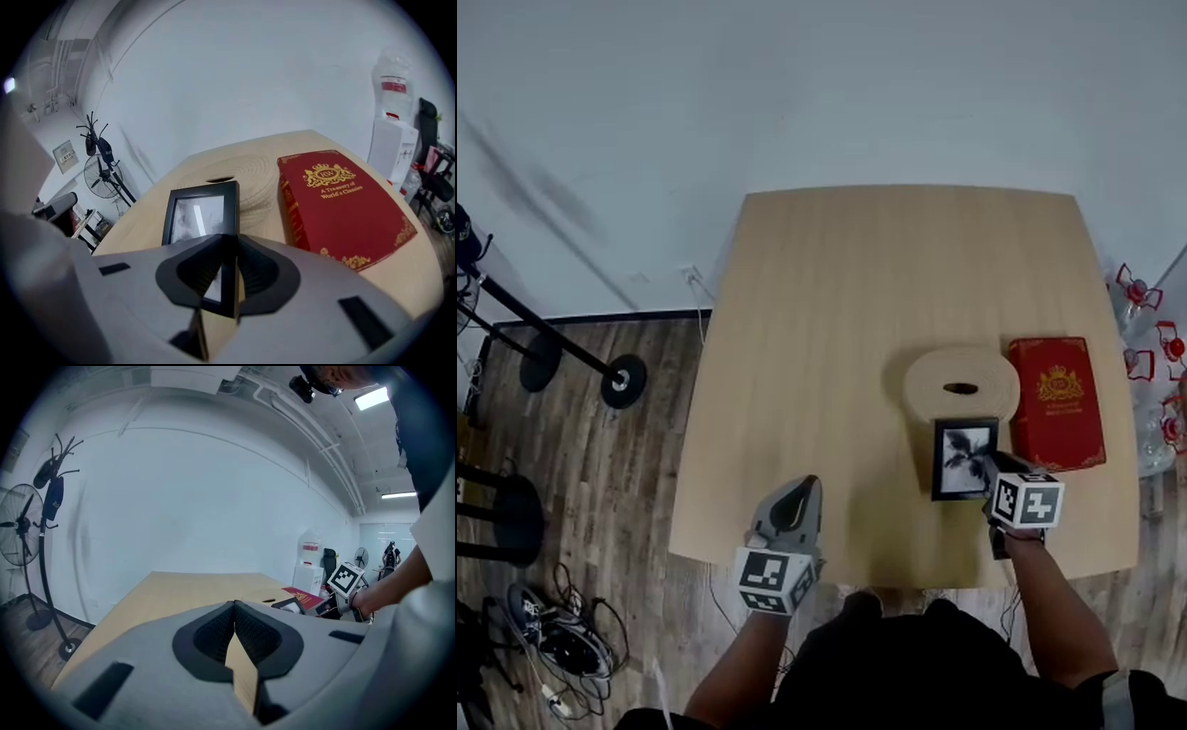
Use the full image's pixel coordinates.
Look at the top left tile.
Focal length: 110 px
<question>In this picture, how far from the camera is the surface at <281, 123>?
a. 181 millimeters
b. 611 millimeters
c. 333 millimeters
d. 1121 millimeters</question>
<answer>b</answer>
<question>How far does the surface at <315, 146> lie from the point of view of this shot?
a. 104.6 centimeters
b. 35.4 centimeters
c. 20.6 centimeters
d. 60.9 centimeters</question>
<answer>b</answer>
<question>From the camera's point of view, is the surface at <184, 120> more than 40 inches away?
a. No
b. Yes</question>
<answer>a</answer>
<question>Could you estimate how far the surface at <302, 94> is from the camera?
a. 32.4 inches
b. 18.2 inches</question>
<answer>b</answer>
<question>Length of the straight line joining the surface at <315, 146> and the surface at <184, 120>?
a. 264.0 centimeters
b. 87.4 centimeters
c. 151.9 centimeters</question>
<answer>b</answer>
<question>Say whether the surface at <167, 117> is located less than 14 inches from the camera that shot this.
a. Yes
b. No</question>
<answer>b</answer>
